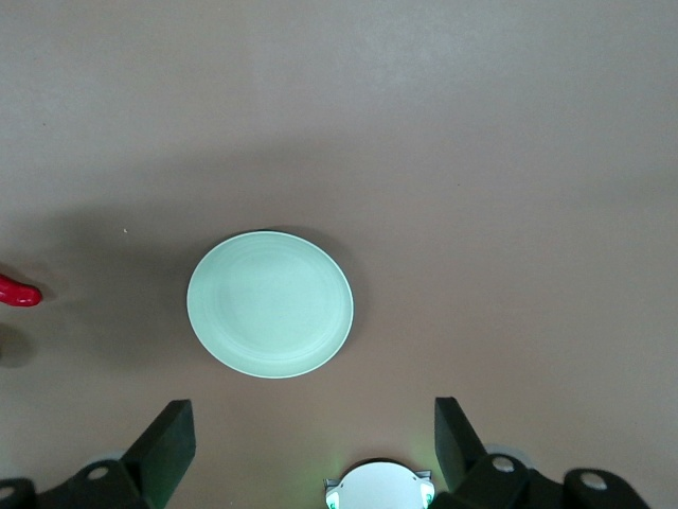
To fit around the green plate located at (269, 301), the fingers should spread 22.2 cm.
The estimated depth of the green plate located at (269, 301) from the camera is 57.0 cm.
